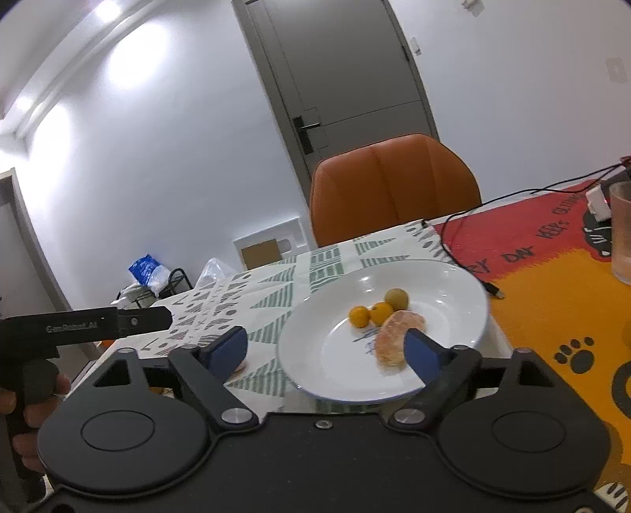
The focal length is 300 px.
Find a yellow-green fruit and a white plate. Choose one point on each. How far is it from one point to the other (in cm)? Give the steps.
Yellow-green fruit: at (397, 298), depth ≈ 30.6 cm
White plate: at (325, 355), depth ≈ 28.8 cm
Offset across the image ≈ 9.5 cm
Depth offset = 30.6 − 28.8 = 1.8 cm
Straight-line distance = √(offset across the image² + depth offset²) = √(9.5² + 1.8²) = 9.7 cm
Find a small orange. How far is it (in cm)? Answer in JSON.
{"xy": [382, 310], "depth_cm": 29.4}
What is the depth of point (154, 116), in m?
1.529
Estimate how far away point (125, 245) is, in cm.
188.3
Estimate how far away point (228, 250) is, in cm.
187.6
